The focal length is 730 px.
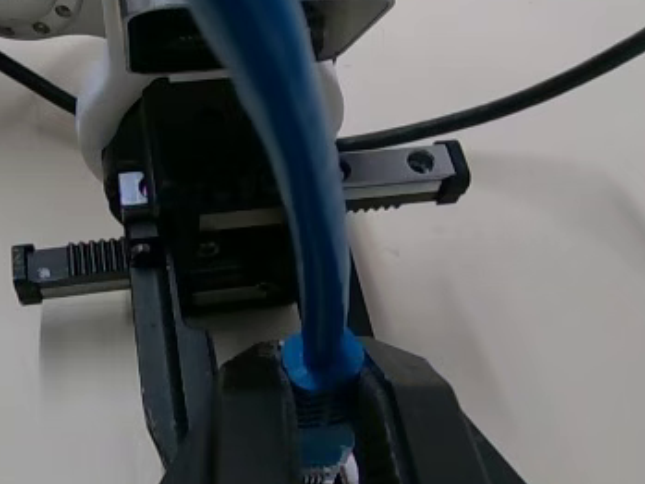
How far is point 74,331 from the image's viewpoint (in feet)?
0.600

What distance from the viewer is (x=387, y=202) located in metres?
0.172

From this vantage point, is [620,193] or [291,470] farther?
[620,193]

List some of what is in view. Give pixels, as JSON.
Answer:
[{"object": "blue cable", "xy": [281, 132]}]

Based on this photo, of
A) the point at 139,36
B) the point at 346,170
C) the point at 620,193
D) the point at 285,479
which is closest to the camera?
the point at 285,479

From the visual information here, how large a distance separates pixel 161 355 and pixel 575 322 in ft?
0.406

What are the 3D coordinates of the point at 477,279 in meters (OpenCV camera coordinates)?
(0.043, 0.011, 0.212)

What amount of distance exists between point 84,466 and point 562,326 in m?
0.130

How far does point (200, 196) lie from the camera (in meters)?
0.135

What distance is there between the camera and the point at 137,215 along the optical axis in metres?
0.141

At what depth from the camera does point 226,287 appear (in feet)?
0.508

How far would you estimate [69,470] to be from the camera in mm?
158

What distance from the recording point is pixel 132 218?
5.57 inches

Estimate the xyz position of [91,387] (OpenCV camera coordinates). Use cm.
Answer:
(-5.7, 3.6, 17.2)

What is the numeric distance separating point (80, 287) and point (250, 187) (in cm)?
5.8

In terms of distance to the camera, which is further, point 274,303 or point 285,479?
point 274,303

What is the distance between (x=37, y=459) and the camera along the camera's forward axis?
15.9 centimetres

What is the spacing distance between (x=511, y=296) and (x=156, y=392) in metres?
0.117
